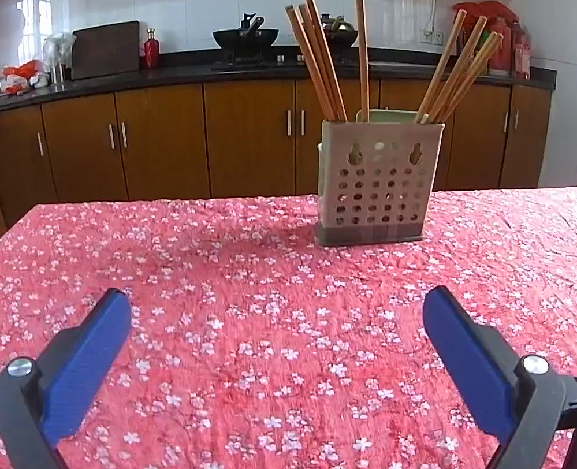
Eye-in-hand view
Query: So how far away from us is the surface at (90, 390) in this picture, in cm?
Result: In camera coordinates, the surface at (90, 390) has a depth of 7.8 centimeters.
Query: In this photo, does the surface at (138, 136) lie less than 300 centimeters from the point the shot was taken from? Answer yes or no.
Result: yes
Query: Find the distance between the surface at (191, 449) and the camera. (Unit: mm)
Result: From the lens, the surface at (191, 449) is about 189 millimeters away.
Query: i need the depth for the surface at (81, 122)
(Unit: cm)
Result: Along the camera's viewing axis, the surface at (81, 122) is 130.2 centimeters out.
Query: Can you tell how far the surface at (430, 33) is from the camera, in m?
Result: From the lens, the surface at (430, 33) is about 1.864 meters away.
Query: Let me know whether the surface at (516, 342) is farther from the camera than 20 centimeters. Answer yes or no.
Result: yes
